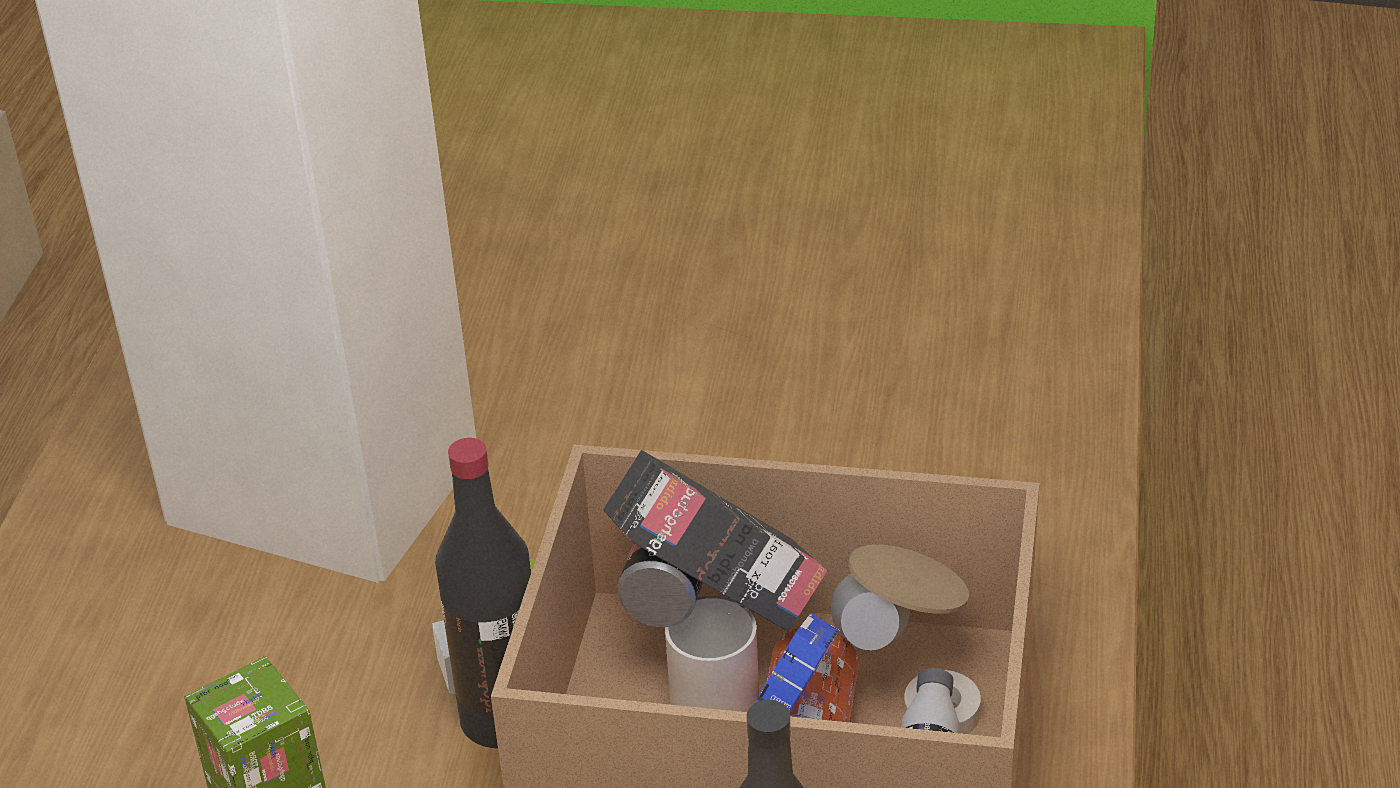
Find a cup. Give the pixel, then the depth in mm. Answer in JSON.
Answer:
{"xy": [866, 616], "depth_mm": 1943}

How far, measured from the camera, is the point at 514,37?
2.931 meters

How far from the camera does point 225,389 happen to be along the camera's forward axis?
6.922 feet

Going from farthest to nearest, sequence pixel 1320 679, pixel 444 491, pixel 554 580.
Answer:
1. pixel 1320 679
2. pixel 444 491
3. pixel 554 580

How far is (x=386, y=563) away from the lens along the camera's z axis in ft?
7.181

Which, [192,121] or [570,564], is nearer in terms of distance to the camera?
[192,121]

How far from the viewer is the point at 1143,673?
2936mm

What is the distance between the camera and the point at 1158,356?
3413 mm

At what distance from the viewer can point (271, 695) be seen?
179.2 centimetres

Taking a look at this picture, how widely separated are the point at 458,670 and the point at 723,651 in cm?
23.0

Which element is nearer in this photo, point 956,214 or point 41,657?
point 41,657

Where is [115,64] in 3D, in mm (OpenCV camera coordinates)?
(-468, -264, 1916)

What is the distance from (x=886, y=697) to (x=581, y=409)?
0.490 metres

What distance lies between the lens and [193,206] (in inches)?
78.03

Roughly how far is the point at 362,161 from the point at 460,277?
577mm

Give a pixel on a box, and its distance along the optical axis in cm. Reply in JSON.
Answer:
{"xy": [799, 662], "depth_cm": 185.9}

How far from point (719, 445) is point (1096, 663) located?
1.466 ft

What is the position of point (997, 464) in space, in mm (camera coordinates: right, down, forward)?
(284, 67, 2282)

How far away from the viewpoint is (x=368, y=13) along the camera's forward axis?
193.5cm
